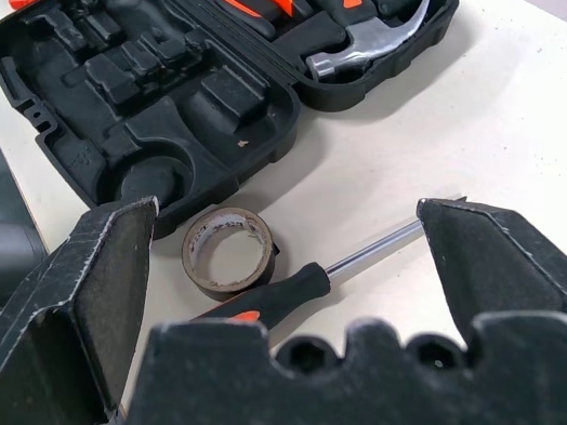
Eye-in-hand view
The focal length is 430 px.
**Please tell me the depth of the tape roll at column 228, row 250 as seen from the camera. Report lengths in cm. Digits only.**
23.6

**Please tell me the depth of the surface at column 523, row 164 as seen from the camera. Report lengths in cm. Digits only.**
24.9

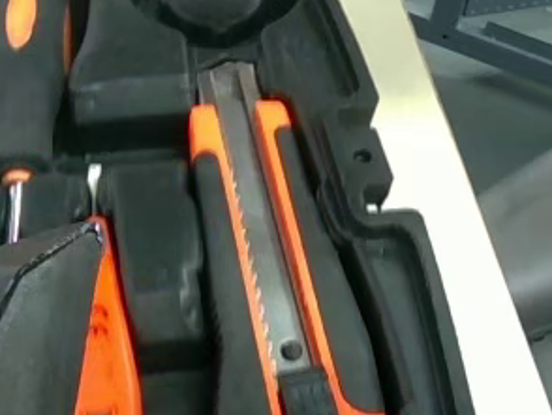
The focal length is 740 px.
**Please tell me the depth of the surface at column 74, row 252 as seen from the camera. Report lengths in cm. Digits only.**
9.3

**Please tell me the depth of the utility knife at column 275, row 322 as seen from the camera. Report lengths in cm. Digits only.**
17.1

